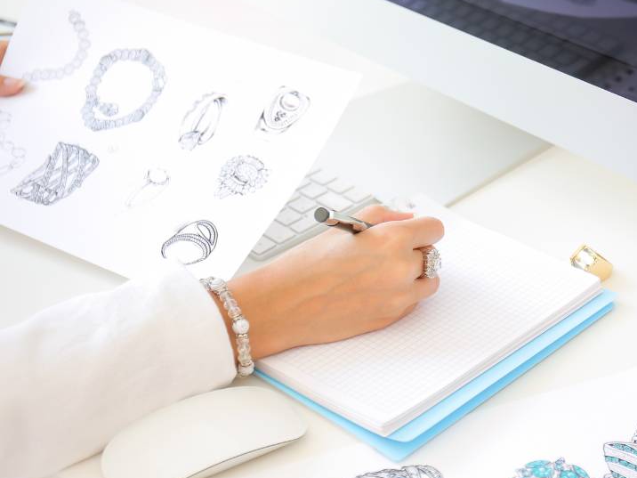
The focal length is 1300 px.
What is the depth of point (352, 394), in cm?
66.8
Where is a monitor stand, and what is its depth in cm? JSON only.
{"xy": [423, 145], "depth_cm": 88.3}
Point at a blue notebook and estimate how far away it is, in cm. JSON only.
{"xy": [471, 389], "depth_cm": 67.5}
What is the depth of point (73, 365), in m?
0.652
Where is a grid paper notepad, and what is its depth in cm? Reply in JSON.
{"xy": [439, 329], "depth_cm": 71.4}
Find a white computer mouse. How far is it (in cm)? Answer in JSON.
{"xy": [197, 440], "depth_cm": 63.8}
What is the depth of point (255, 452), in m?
0.638
